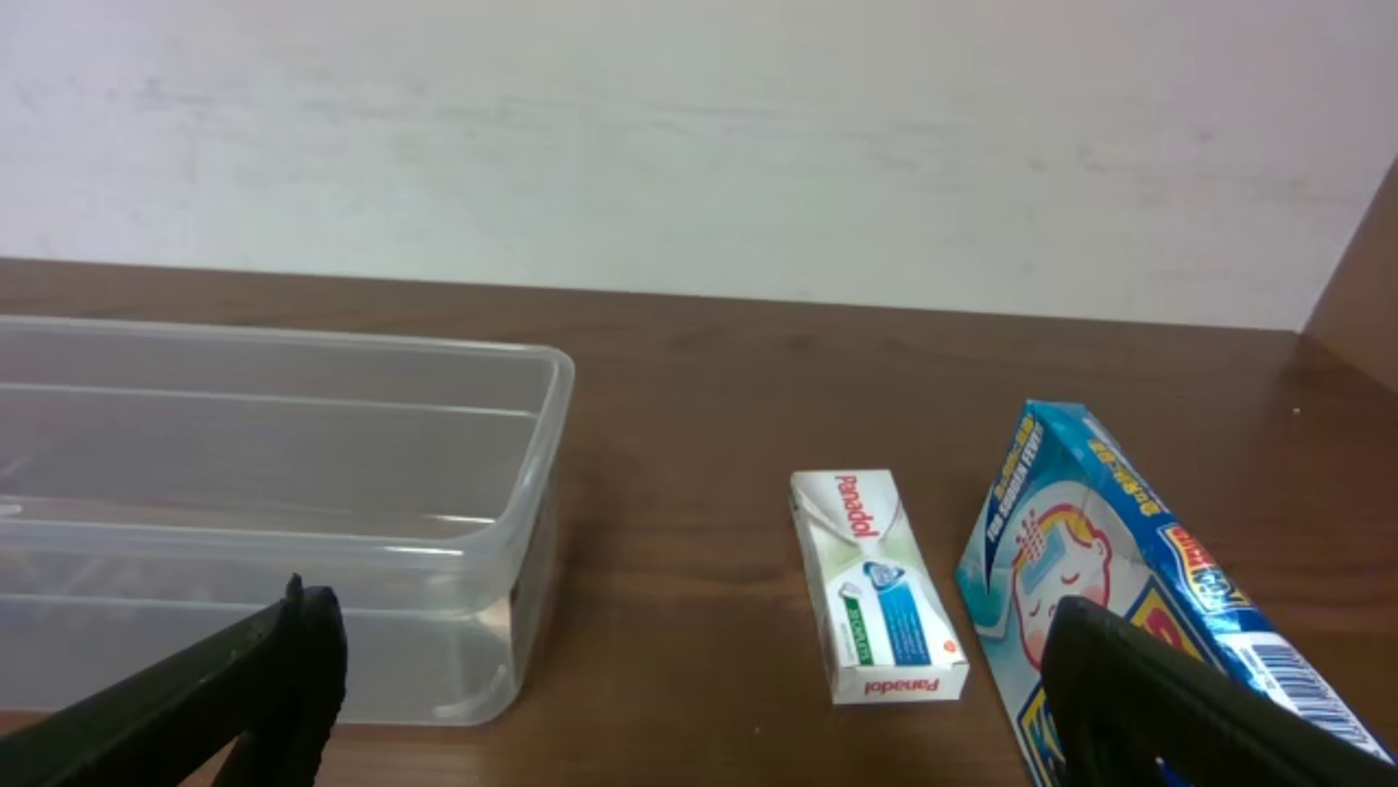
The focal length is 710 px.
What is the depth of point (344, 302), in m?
0.566
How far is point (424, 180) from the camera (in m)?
0.568
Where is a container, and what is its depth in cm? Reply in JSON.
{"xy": [230, 457], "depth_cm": 33.8}
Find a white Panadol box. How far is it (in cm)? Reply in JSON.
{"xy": [896, 659], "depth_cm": 27.0}
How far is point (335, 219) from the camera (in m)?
0.587
